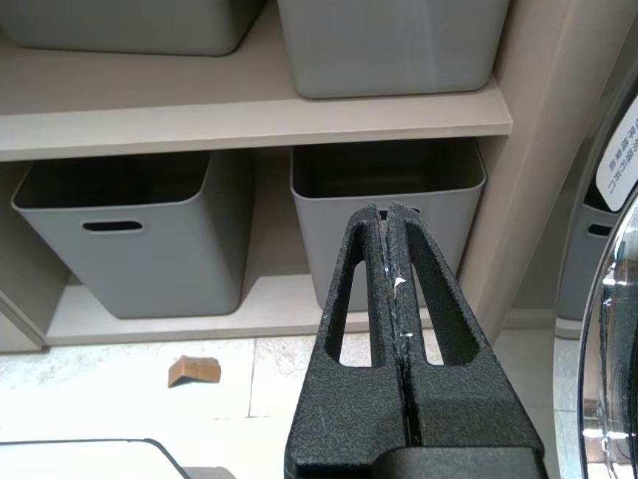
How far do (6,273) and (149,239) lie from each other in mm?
254

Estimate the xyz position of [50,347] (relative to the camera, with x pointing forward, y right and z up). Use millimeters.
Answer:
(886, -482, -193)

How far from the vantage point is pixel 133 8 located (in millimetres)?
600

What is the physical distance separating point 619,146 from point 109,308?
786 mm

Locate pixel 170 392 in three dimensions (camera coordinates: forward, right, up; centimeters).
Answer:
(81.7, -24.6, -25.5)

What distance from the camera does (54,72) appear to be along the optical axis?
0.640 m

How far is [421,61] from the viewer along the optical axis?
506 mm

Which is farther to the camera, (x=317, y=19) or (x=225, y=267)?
(x=225, y=267)

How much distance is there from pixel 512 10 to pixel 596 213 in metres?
0.254

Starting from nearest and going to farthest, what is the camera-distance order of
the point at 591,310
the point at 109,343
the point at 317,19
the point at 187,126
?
1. the point at 591,310
2. the point at 317,19
3. the point at 187,126
4. the point at 109,343

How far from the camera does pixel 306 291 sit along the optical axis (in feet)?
2.876

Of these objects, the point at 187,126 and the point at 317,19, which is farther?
the point at 187,126

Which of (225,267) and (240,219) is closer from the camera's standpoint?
(225,267)

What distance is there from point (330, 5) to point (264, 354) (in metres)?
0.584

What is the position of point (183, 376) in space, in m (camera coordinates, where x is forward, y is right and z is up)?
(0.821, -0.227, -0.230)

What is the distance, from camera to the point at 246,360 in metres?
0.841

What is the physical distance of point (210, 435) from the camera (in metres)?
0.767

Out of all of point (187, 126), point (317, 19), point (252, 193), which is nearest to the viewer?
point (317, 19)

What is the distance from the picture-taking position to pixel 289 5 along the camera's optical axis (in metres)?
0.469

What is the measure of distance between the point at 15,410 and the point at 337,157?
69.9 centimetres

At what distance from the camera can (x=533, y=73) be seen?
437mm

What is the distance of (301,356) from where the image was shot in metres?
0.841

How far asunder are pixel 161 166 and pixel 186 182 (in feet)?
0.233
